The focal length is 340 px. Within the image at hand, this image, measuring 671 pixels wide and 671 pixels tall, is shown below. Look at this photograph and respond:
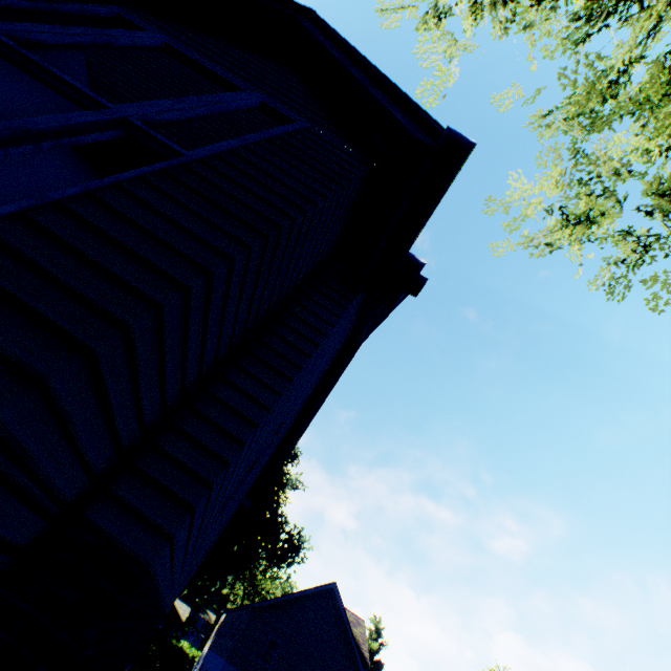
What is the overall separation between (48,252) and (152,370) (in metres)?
0.68

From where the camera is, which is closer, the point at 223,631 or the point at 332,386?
the point at 332,386

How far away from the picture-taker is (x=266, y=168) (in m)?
2.60

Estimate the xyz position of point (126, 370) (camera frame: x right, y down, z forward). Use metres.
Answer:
(-0.95, 0.16, 1.52)

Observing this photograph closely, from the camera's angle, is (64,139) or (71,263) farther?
(64,139)

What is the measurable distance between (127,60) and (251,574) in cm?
5352

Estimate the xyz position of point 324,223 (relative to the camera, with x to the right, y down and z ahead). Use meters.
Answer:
(-0.10, -1.00, 2.99)

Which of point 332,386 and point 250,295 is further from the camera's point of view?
point 332,386

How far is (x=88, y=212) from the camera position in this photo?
5.51 ft

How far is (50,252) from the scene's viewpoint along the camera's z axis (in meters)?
1.46

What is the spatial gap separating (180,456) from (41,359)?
1.24 metres

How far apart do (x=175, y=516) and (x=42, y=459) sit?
882mm

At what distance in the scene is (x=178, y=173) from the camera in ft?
7.07

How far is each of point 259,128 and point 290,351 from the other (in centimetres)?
470

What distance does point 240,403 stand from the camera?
256cm

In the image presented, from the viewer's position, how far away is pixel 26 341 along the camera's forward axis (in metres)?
1.20

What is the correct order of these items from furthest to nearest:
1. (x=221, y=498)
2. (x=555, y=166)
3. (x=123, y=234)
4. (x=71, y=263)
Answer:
(x=555, y=166) > (x=221, y=498) > (x=123, y=234) > (x=71, y=263)

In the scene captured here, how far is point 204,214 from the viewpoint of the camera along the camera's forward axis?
1991mm

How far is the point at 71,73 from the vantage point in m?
4.14

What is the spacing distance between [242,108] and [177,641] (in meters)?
96.9

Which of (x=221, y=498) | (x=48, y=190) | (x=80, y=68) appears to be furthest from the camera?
(x=48, y=190)

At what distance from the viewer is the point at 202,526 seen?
10.6 ft

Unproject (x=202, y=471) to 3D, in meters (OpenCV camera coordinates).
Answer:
(-0.86, 0.88, 2.19)
